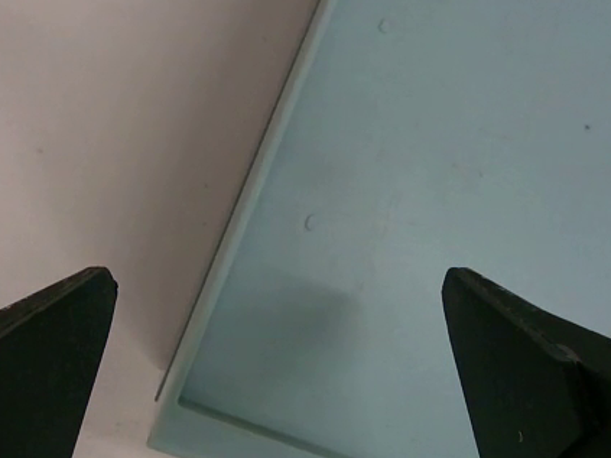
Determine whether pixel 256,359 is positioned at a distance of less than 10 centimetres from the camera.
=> Nope
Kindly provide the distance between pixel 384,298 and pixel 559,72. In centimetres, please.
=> 11.7 centimetres
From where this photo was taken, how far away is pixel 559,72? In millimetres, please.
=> 223 millimetres
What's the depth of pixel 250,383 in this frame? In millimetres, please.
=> 181 millimetres
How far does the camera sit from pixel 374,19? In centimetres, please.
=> 20.7 centimetres
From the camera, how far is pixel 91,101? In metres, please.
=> 0.342 metres
